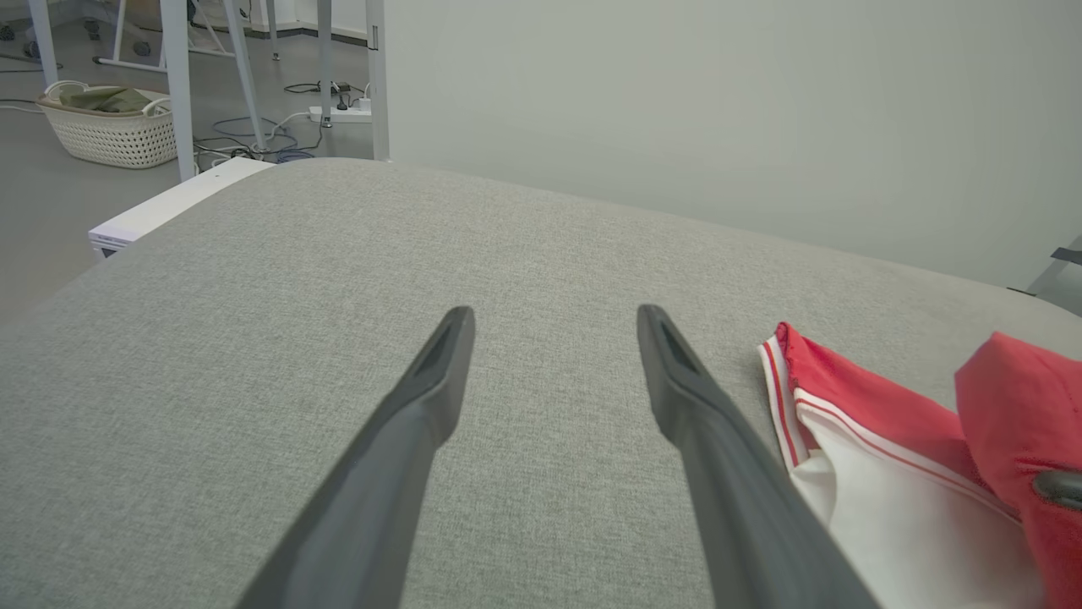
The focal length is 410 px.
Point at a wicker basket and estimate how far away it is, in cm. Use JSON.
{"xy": [109, 128], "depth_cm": 92.5}
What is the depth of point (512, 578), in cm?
16.8
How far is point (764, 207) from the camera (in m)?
0.686
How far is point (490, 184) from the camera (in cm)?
46.7
